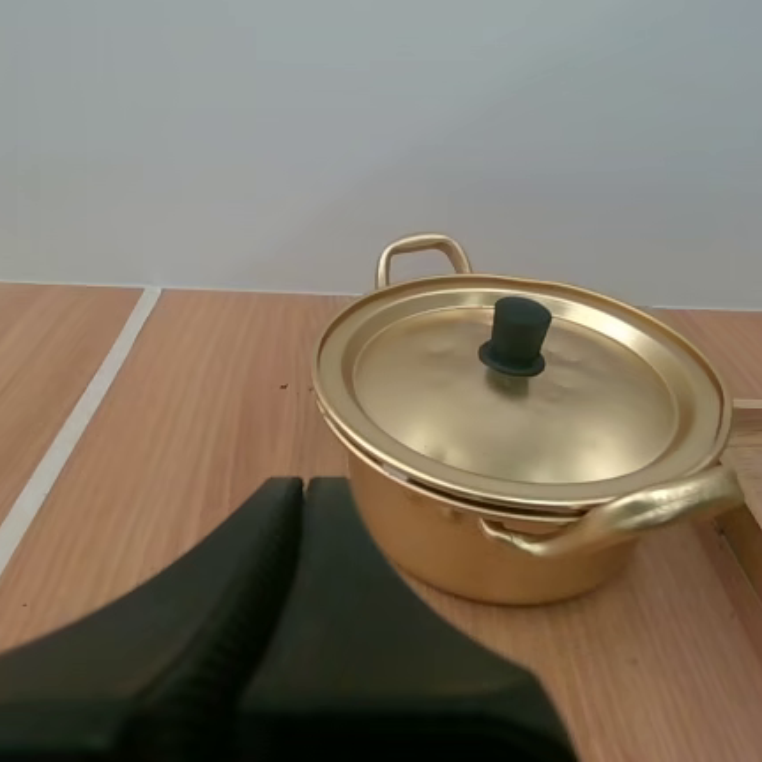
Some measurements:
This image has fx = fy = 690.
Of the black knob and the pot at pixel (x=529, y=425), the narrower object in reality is the black knob.
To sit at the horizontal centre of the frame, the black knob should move left.
